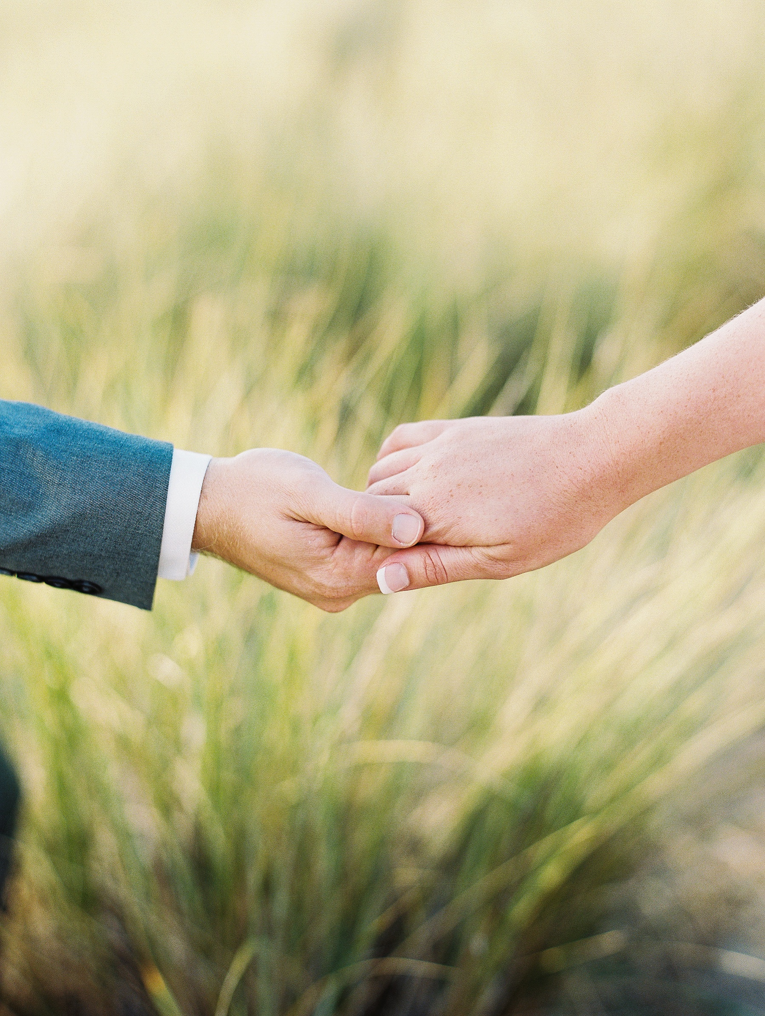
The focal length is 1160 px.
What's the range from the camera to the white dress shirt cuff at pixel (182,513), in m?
0.613
